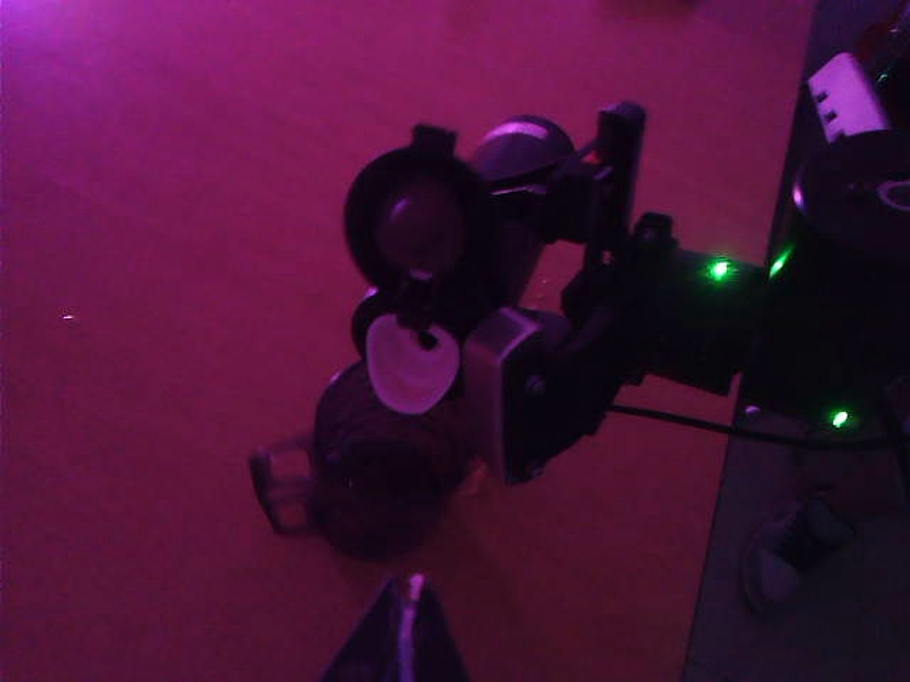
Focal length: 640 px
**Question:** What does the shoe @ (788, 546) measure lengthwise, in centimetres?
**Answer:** Approximately 21.9 cm.

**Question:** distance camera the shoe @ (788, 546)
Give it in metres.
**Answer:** Approximately 1.196 m.

